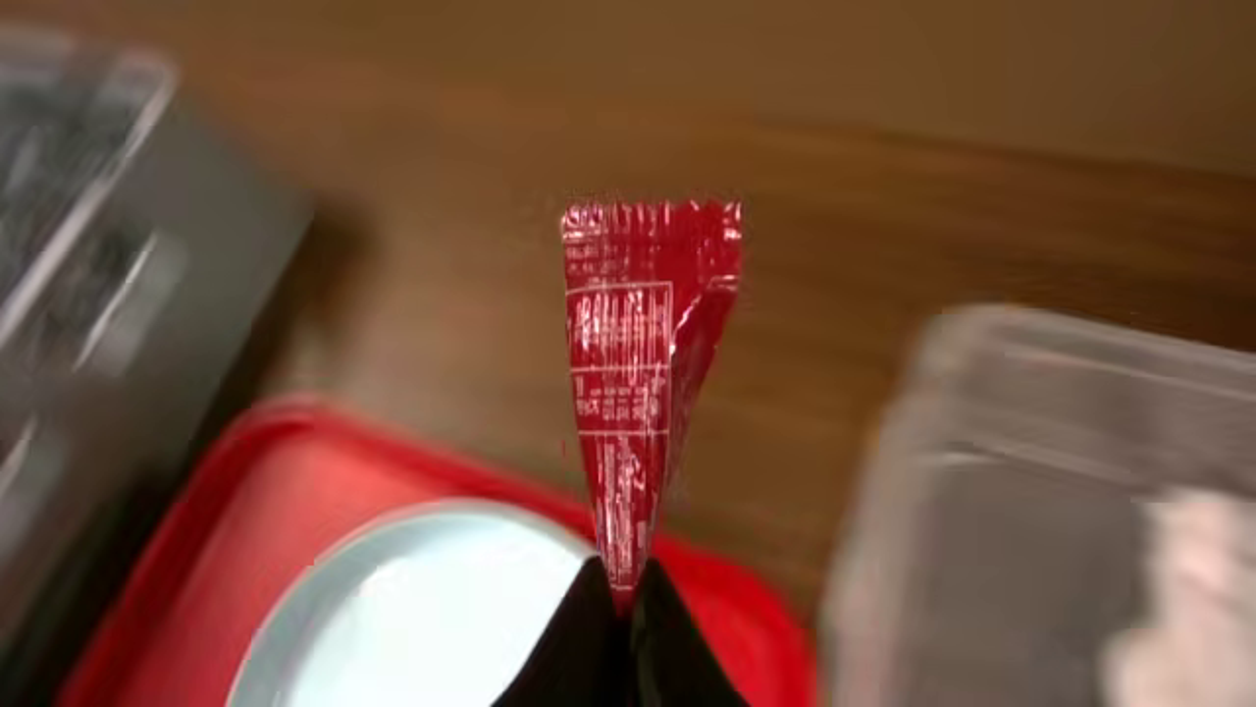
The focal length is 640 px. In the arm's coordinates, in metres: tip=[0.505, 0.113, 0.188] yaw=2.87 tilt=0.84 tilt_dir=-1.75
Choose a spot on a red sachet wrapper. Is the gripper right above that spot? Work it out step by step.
Red sachet wrapper: at (644, 336)
Where the gripper would land: (670, 610)
Offset right in the image ≈ 0.005 m (as if seen from straight overhead; perspective puts the point's pixel left of the landing spot)
Offset up in the image ≈ 0.030 m
Image right, in the arm's axes = (cos(yaw), sin(yaw)) = (cos(2.87), sin(2.87)) = (-0.963, 0.268)
Image up, in the arm's axes = (-sin(yaw), cos(yaw)) = (-0.268, -0.963)
Move = offset right * image right + offset up * image up = 0.005 * (-0.963, 0.268) + 0.030 * (-0.268, -0.963) = (-0.013, -0.028) m
Goal = tip + move = (0.505, 0.113) + (-0.013, -0.028) = (0.492, 0.085) m
Distance to move = sqrt((-0.013)^2 + (-0.028)^2) = 0.031 m
Lined up (within 0.02 m)? 0.031 >= 0.02, so no
